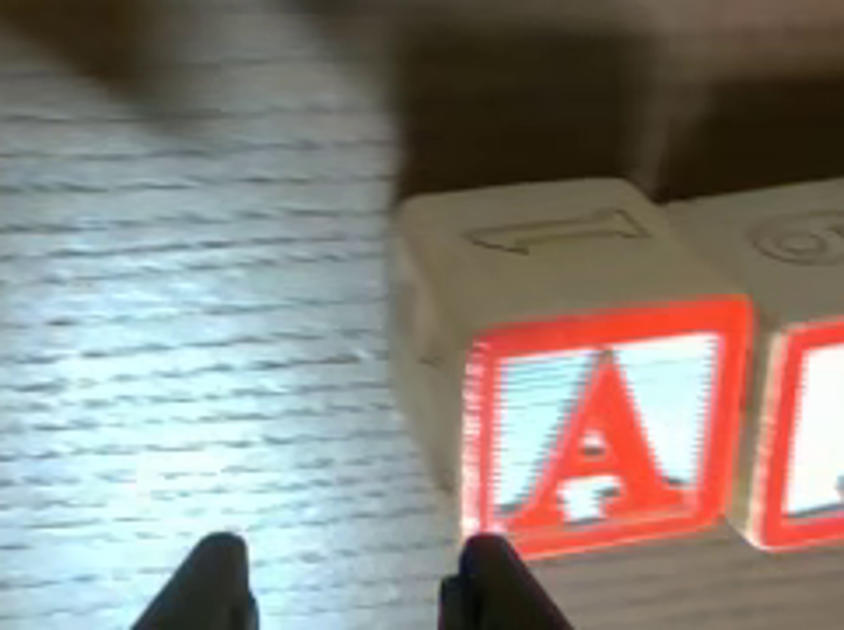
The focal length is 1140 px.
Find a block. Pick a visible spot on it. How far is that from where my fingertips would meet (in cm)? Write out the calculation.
Where the fingertips would meet: at (329, 599), depth ≈ 9.5 cm
Block: at (569, 337), depth ≈ 10.9 cm
Forward = object depth - fingertip depth = 10.9 - 9.5 = 1.4 cm
Right of the fingertips ≈ 2.3 cm
Down from the fingertips ≈ -2.0 cm
Distance = √(forward² + right² + down²) = √(1.4² + 2.3² + (-2.0)²) = 3.4 cm
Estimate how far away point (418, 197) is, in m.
0.132
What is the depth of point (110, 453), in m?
0.139
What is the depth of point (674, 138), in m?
0.137
